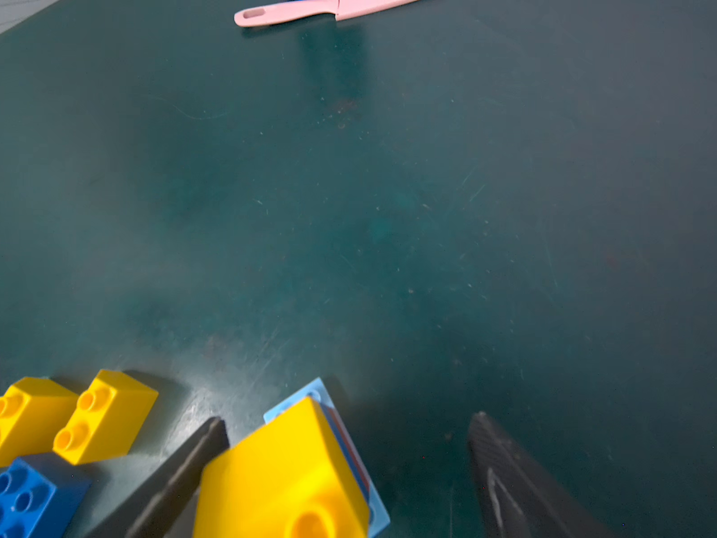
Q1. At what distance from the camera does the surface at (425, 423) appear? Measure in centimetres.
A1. 15.1

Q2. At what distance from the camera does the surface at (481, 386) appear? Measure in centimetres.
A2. 15.6

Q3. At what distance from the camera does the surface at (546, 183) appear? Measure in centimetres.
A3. 19.8

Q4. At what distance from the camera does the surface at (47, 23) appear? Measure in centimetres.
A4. 34.9

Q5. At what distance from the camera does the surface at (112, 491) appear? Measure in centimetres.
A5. 14.9

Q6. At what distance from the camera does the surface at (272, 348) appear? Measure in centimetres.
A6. 17.1

